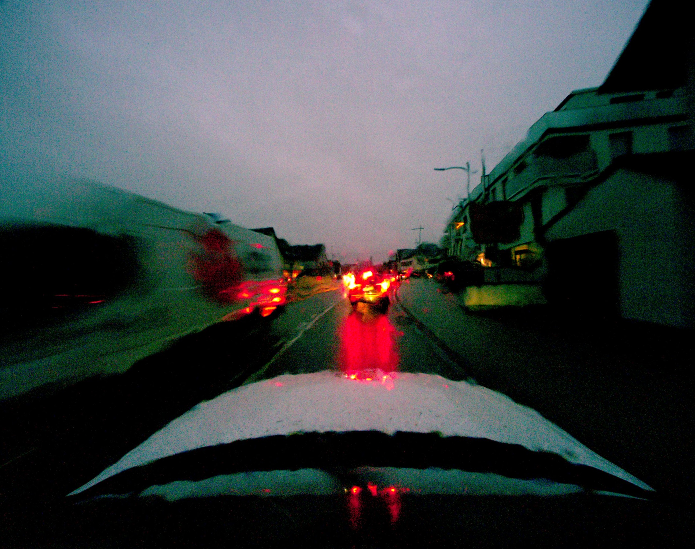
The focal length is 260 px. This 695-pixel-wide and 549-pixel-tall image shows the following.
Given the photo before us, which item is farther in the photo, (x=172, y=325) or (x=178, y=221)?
(x=178, y=221)

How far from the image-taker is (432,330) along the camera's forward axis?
682 cm

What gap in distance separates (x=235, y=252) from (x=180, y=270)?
1.62 m

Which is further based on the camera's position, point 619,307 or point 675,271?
point 619,307

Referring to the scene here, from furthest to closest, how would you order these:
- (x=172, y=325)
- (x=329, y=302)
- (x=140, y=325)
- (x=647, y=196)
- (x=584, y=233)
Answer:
(x=329, y=302) → (x=584, y=233) → (x=647, y=196) → (x=172, y=325) → (x=140, y=325)

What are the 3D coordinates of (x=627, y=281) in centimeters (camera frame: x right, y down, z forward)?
(669, 20, 633)

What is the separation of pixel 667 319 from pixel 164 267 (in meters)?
9.44

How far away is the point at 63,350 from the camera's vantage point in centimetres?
206

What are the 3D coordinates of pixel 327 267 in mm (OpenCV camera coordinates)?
(-5722, -1154, 59495)

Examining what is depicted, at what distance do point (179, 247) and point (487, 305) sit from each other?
9339mm

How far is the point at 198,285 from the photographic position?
12.2 ft

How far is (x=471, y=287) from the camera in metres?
9.36

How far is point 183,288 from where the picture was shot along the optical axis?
3437mm

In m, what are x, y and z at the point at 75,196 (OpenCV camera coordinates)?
(-3.25, -0.89, 3.06)

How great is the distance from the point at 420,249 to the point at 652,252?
3647cm

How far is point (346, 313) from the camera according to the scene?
993cm

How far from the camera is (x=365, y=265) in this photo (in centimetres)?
1149

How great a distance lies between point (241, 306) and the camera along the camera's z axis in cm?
492

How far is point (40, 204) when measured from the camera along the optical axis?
3.20m

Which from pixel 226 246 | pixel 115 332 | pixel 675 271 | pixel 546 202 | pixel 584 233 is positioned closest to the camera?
pixel 115 332

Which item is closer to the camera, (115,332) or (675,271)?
(115,332)

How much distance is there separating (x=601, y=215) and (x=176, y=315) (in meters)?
9.80

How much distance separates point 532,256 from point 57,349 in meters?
11.7
